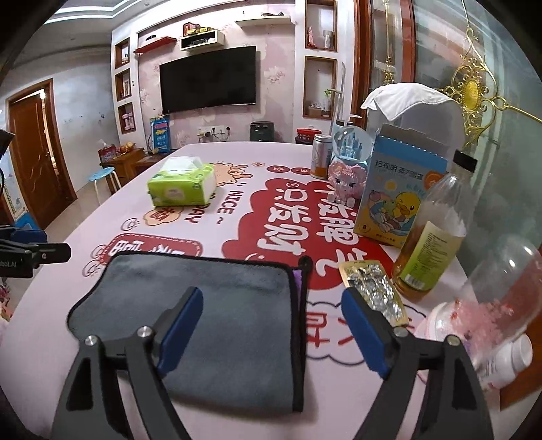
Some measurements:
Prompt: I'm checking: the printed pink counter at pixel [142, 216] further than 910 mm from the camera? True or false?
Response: False

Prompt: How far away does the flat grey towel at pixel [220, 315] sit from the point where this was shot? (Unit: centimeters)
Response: Around 21.4 cm

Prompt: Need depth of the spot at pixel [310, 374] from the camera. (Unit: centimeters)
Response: Around 17.2 cm

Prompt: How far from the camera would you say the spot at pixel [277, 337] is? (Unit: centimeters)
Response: Around 19.0 cm

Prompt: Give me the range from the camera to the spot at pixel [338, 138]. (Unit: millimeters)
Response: Around 455 mm

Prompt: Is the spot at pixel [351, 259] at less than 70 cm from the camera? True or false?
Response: True

